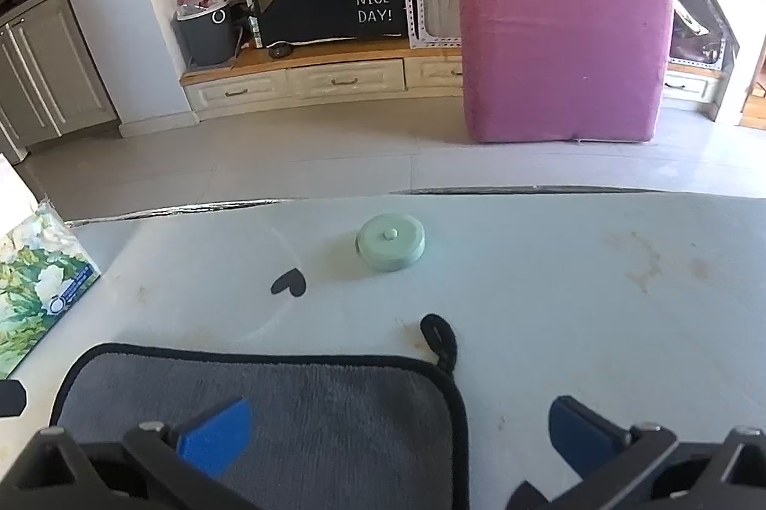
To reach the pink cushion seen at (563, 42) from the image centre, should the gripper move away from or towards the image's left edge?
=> Away from.
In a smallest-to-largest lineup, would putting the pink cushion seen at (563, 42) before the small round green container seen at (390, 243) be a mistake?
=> Yes.
